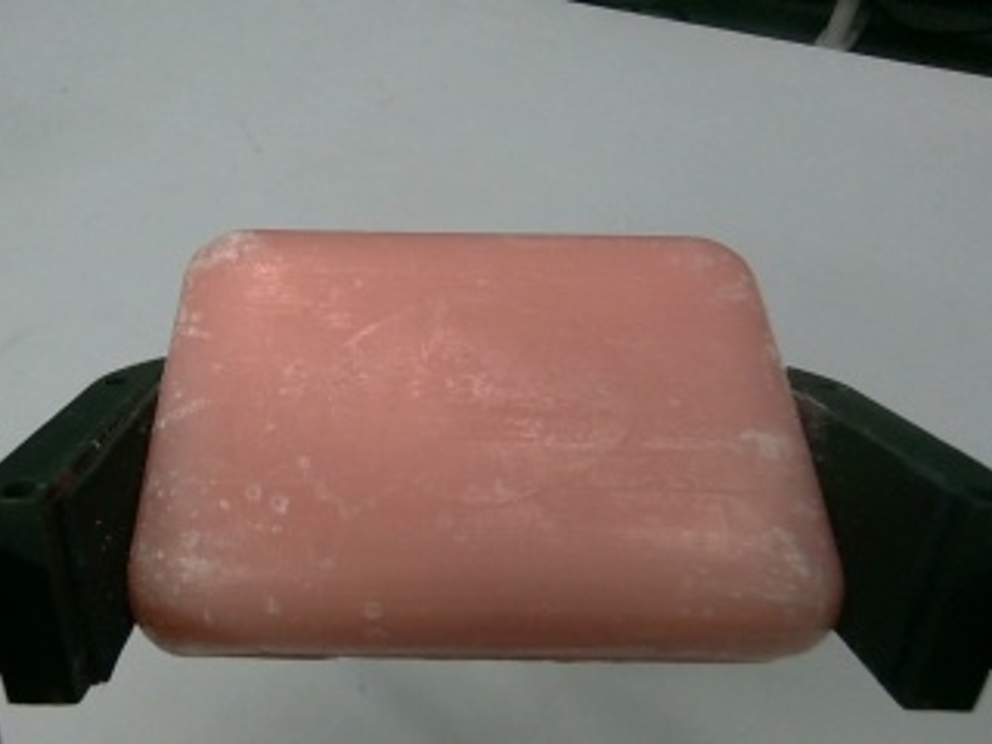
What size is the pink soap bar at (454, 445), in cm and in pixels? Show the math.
Actual span ≈ 7.1 cm
Edges: (154, 442), (805, 450)
Apparent span = √((805 - 154)² + (450 - 442)²) = 651 px
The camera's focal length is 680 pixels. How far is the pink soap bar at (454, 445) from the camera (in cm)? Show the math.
Depth = focal length · actual span / apparent span = 680 · 7.1 / 651 = 7.4 cm
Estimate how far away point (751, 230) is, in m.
0.26
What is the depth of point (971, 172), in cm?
26.4
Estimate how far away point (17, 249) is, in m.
0.32
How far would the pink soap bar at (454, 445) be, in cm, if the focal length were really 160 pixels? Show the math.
Depth = focal length · actual span / apparent span = 160 · 7.1 / 651 = 1.7 cm
